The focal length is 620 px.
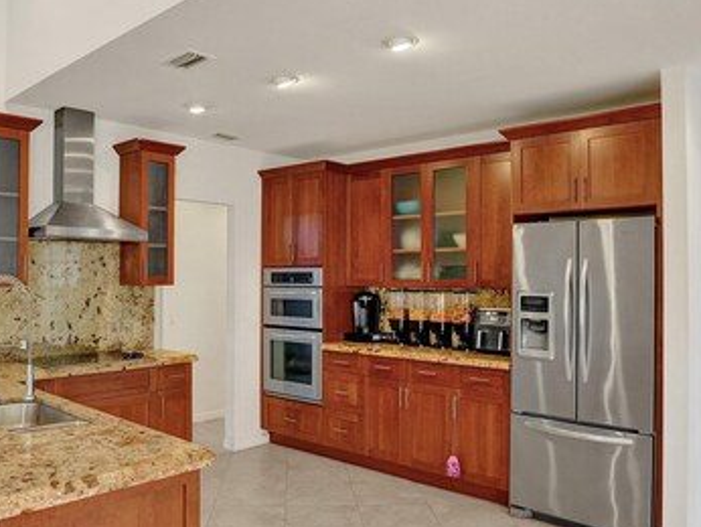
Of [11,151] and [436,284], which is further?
[436,284]

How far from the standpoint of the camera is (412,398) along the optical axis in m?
4.55

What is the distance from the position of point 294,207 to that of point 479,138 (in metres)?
1.62

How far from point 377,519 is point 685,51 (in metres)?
3.09

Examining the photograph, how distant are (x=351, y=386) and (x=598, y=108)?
2.67 metres

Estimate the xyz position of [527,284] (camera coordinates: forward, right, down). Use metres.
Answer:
(3.94, 1.10, 0.14)

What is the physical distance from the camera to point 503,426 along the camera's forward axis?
409 centimetres

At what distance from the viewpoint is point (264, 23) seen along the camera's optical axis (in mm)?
2750

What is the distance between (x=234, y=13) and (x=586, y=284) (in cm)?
247

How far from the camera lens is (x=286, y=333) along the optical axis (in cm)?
532

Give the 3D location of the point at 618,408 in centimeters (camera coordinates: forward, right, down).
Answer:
(358, 151, 83)

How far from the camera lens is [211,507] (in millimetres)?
3908

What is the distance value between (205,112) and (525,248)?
233 centimetres

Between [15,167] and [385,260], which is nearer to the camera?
[15,167]

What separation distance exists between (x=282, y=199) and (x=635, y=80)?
288cm

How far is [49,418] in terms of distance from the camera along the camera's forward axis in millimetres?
2551

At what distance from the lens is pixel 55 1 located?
340 centimetres

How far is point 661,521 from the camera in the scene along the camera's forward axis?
3444mm

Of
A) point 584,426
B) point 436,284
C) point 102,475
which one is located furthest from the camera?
point 436,284

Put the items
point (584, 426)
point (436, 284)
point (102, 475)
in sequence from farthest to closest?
point (436, 284) → point (584, 426) → point (102, 475)

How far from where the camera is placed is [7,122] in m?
3.68

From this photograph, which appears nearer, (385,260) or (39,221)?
(39,221)

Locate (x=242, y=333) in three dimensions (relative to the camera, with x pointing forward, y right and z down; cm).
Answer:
(535, -96, 62)
